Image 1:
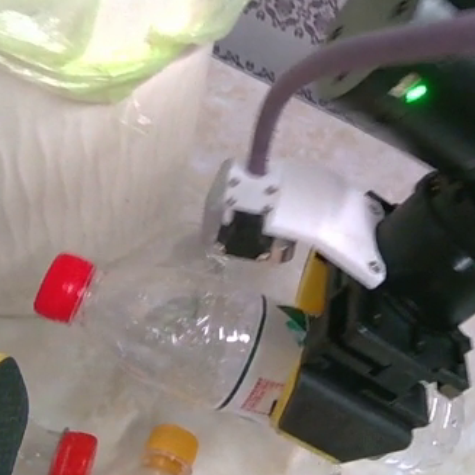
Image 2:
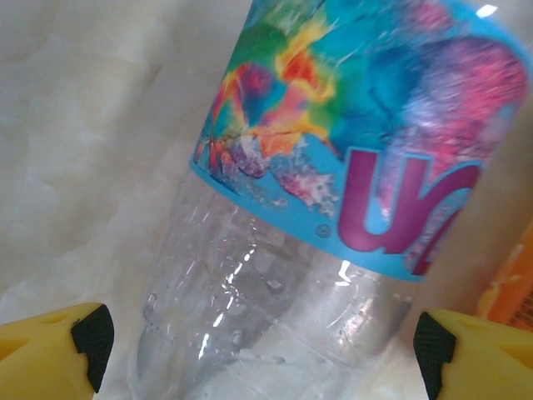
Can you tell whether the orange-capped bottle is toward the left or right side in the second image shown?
right
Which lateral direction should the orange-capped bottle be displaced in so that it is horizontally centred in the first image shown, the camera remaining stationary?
right
